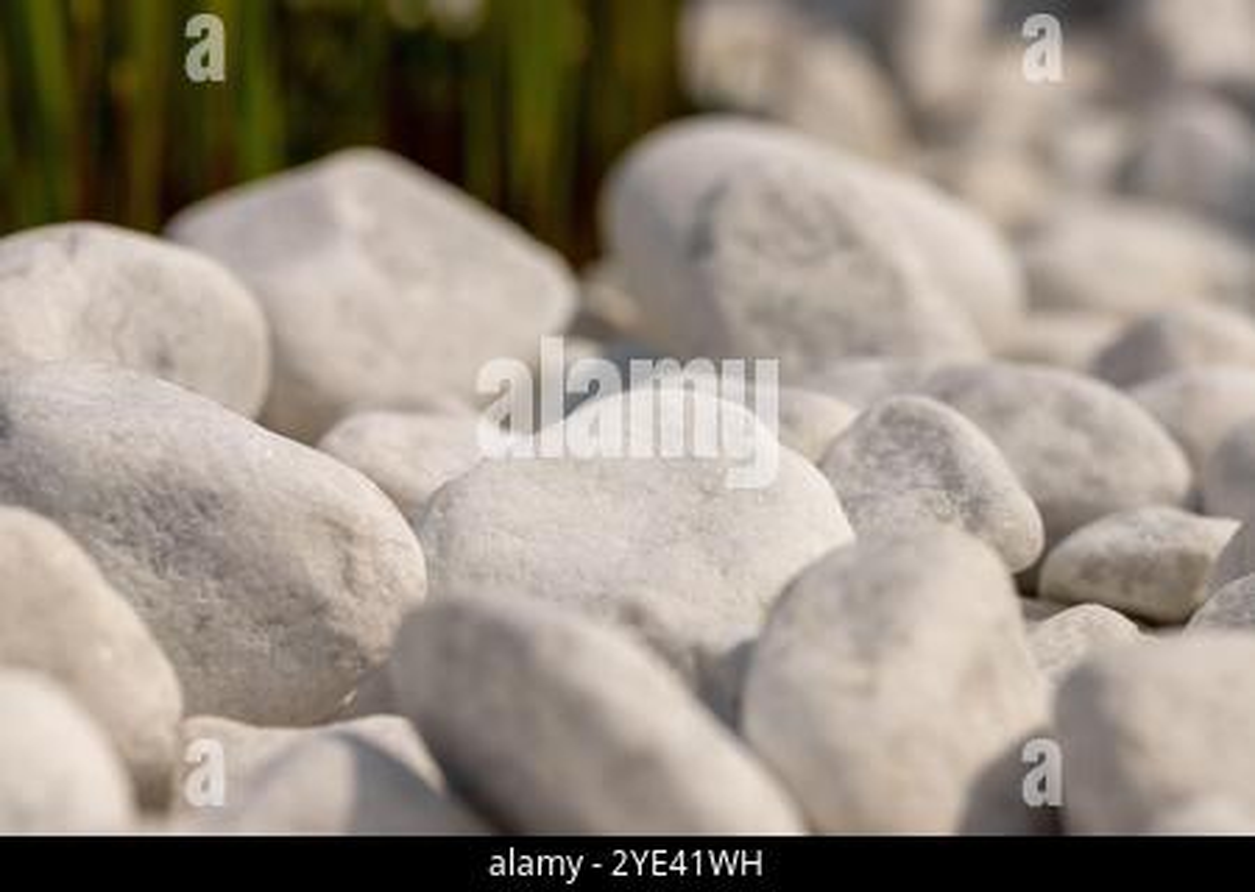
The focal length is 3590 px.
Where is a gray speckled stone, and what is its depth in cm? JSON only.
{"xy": [637, 522], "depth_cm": 53.2}
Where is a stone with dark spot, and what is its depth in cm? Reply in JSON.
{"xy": [932, 478], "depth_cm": 55.3}
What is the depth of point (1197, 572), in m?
0.57
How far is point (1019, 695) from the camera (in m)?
0.47
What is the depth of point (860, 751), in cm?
44.8
